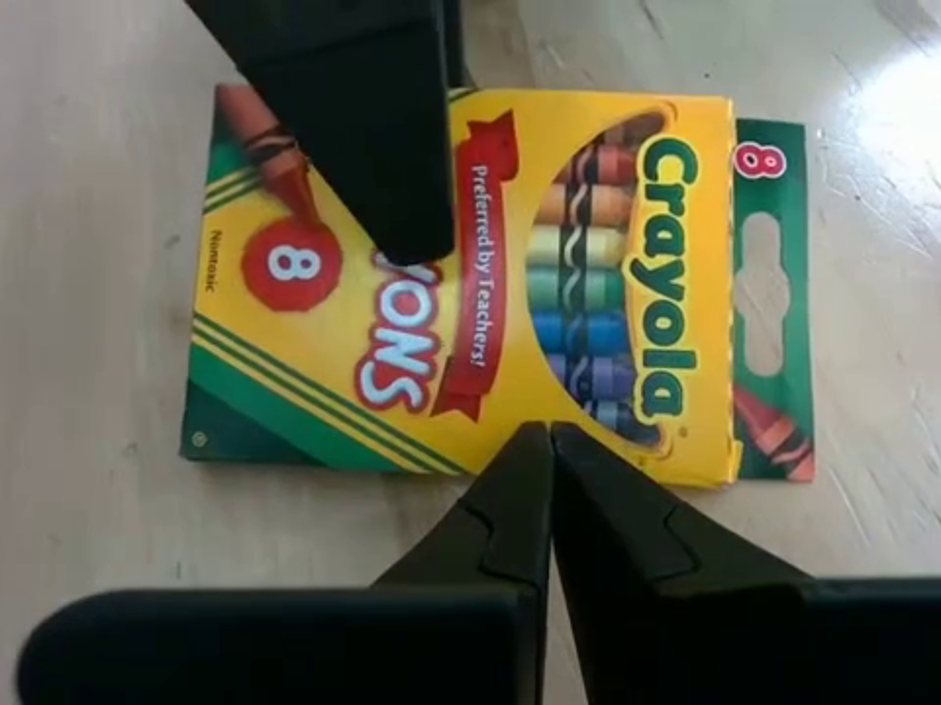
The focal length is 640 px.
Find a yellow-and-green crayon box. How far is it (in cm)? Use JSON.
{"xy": [373, 365], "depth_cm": 11.2}
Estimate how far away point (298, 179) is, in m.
0.117
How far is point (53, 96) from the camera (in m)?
0.166
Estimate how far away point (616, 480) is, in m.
0.084
